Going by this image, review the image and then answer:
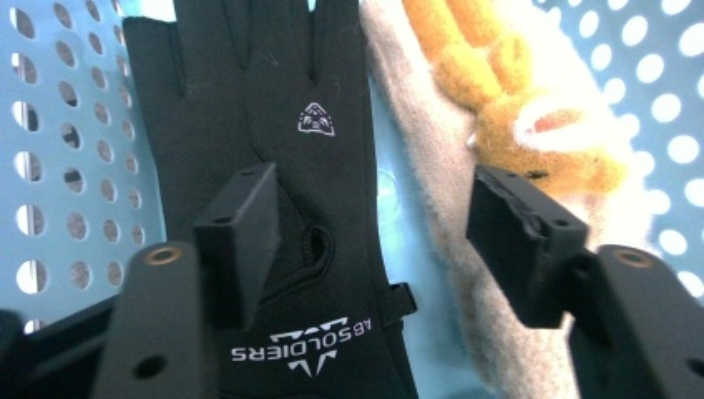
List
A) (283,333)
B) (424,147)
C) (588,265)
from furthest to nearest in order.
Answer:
(424,147), (283,333), (588,265)

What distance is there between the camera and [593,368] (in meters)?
0.06

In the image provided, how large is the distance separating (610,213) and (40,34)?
193mm

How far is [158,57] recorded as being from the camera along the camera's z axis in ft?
0.46

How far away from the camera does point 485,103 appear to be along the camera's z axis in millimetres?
128

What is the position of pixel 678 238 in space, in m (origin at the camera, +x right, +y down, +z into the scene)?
(0.115, 0.014, 0.126)

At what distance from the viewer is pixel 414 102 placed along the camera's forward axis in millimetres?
144

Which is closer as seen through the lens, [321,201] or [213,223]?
[213,223]

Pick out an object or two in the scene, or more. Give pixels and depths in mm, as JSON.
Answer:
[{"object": "blue perforated basket", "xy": [73, 150], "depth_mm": 118}, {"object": "black glove", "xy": [251, 100], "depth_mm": 133}, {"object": "orange plush toy", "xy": [533, 125], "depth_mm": 110}]

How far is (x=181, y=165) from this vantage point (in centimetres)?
13.2

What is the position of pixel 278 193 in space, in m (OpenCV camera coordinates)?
(-0.026, -0.002, 0.125)

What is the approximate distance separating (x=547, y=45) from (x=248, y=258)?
138mm

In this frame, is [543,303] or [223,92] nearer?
[543,303]

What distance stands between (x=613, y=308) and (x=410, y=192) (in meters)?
0.11

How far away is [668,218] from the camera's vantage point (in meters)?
0.13

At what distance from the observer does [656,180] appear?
0.13 m

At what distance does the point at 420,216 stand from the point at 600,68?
0.09 m

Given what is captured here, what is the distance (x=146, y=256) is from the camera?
0.07 metres
